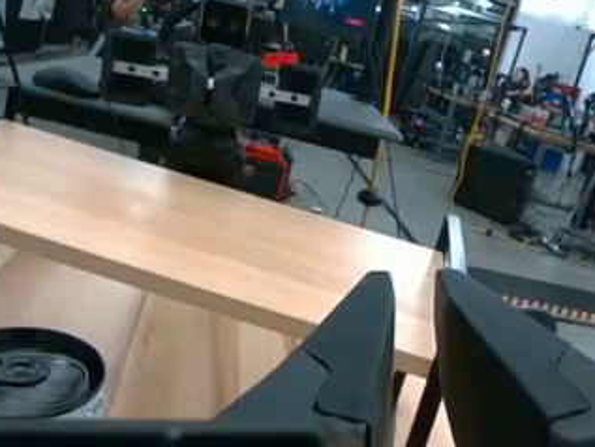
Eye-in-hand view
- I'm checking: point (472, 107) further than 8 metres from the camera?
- No.
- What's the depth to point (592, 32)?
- Depth: 3.80 metres.
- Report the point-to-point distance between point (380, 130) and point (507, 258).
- Close to 2.47 metres.
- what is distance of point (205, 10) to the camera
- Looks like 0.54 metres.
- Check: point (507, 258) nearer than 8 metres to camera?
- Yes.
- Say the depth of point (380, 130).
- Roughly 1.20 metres.
